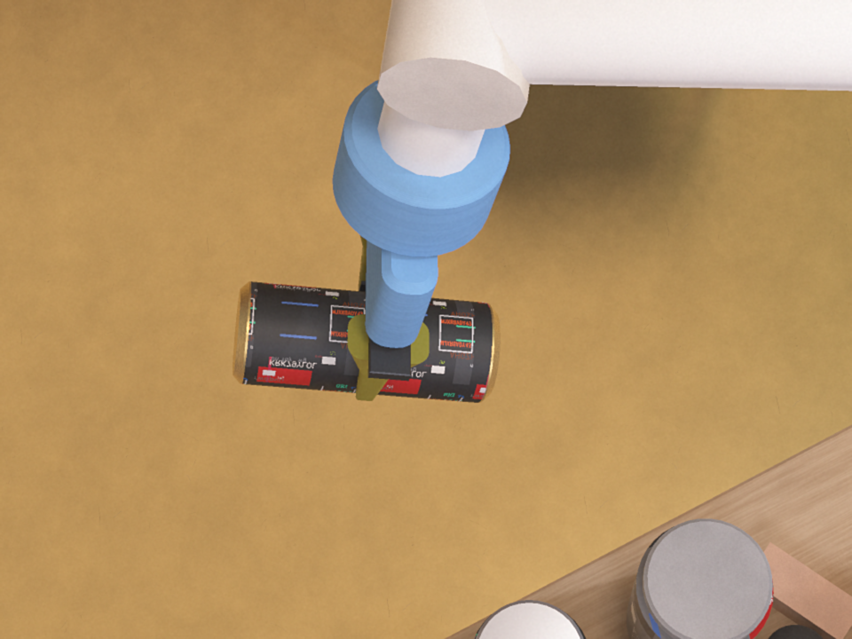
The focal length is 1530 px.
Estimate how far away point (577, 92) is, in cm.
208.3
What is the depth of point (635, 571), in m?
0.940
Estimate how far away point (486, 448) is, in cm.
192.2
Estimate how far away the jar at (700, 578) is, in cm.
79.9
